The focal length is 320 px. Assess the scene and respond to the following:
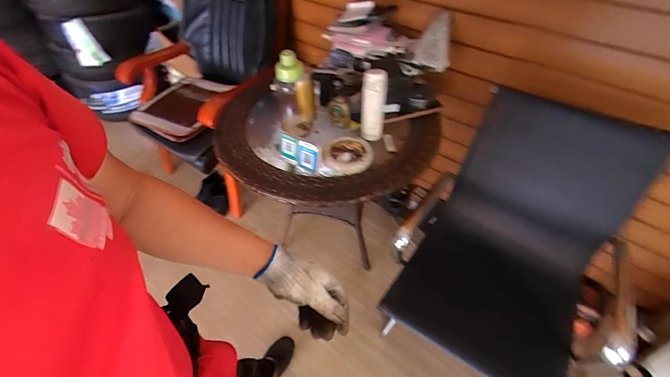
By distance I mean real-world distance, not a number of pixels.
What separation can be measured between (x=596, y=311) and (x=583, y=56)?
0.99 meters

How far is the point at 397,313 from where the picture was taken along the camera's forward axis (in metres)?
0.94

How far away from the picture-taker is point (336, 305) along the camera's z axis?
0.46 m

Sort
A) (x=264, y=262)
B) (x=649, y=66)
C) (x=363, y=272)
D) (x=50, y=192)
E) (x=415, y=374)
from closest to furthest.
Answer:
(x=50, y=192) → (x=264, y=262) → (x=649, y=66) → (x=415, y=374) → (x=363, y=272)

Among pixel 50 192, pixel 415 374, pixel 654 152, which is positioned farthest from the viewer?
pixel 415 374

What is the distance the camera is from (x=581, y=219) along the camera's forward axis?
42.77 inches

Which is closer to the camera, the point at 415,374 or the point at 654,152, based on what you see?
the point at 654,152

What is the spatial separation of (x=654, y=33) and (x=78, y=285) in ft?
4.71

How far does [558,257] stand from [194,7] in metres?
1.82

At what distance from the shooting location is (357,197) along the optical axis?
3.030 feet

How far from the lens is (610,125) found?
91.4 cm

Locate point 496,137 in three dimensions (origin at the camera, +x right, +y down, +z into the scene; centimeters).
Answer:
(56.7, -17.8, 113.6)

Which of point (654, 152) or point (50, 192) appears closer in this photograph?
point (50, 192)

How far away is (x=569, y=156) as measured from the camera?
101.9 centimetres

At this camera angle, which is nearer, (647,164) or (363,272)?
(647,164)

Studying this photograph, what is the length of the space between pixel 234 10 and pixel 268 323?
4.288ft

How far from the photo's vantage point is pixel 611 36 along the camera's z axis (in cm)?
102.7

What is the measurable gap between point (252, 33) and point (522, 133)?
1106 millimetres

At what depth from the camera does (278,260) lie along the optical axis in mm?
449

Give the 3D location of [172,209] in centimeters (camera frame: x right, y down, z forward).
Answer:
(-21.2, 2.8, 42.3)

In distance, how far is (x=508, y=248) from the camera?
1327mm

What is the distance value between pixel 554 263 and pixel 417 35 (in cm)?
99.3

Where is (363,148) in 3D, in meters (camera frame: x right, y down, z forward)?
(0.090, -0.126, 1.032)
